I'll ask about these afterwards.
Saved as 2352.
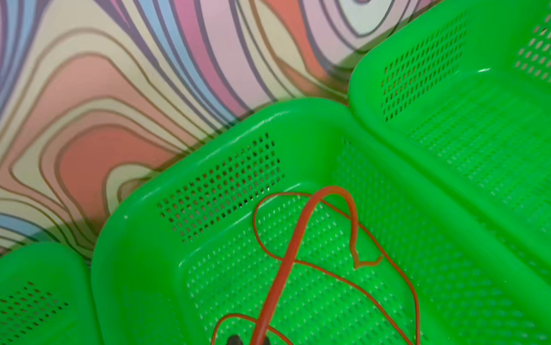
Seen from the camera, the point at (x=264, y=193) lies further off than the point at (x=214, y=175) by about 2.0 in.
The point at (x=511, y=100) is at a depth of 15.2 in.
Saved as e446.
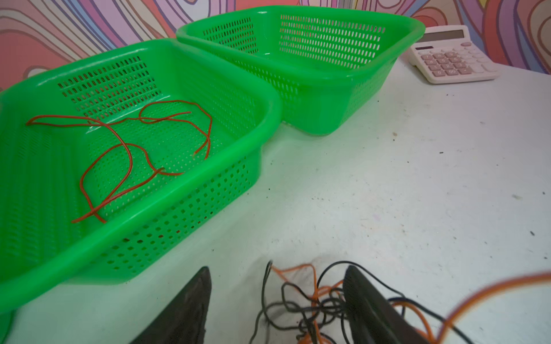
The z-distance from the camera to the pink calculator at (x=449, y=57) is 14.5 in.
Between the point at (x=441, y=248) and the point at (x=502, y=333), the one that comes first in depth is the point at (x=502, y=333).
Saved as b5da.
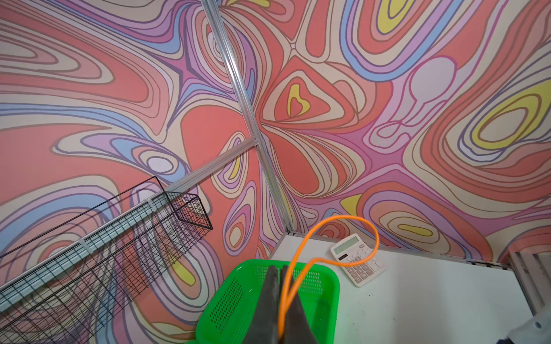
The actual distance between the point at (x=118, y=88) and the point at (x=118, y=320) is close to 20.4 in.
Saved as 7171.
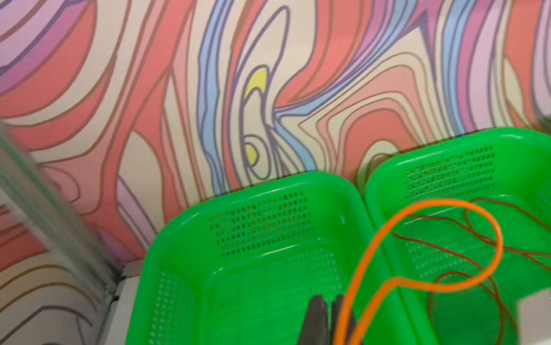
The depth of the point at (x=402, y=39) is 15.3 in.
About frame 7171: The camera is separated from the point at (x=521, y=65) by 16.0 in.
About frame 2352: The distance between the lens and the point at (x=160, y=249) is 12.1 in.
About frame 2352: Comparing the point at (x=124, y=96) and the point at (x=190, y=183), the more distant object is the point at (x=190, y=183).
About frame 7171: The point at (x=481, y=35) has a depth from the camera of 15.1 in.
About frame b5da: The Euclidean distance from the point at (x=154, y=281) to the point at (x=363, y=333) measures 21.9 in.
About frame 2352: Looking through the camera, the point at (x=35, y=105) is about 8.9 in away.
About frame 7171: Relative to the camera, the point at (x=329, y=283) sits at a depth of 18.3 in.
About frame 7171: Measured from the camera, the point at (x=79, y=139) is 18.5 in away.
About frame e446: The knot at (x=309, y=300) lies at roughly 6.5 in from the camera.
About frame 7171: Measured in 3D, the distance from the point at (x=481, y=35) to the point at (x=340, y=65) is 7.2 in.
